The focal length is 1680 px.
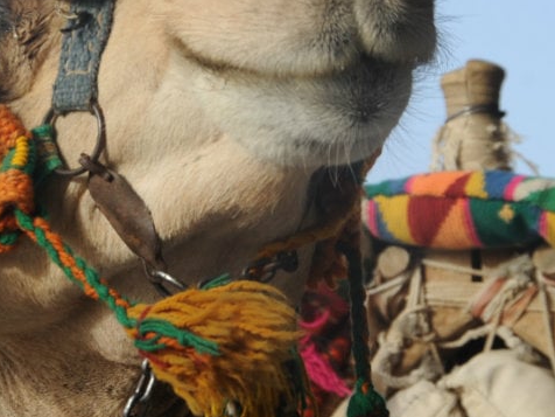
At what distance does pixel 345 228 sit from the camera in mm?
2831

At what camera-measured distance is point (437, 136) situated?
5.07 metres

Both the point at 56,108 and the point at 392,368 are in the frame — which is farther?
the point at 392,368

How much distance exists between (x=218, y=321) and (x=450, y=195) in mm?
2204

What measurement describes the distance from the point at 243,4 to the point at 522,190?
221 cm

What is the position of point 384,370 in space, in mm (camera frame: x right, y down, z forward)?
(285, 432, 4488)

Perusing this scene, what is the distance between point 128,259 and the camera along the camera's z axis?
2.53 meters

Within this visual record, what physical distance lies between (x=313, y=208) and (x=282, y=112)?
1.02 ft

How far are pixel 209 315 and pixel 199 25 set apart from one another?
42cm

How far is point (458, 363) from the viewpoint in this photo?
4.62 meters

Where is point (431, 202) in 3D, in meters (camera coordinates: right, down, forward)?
(0.42, -0.02, 4.52)

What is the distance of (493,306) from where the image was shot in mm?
4505

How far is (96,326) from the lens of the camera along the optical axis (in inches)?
102

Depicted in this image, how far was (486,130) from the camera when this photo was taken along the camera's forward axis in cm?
495

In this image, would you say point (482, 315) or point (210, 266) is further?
point (482, 315)

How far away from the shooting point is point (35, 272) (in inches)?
101

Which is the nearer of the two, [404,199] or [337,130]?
[337,130]

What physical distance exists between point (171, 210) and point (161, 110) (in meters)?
0.15

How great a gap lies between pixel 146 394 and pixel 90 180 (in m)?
0.35

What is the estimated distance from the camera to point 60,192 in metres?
2.57

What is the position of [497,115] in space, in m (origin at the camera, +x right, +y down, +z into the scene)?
(0.66, -0.28, 5.03)
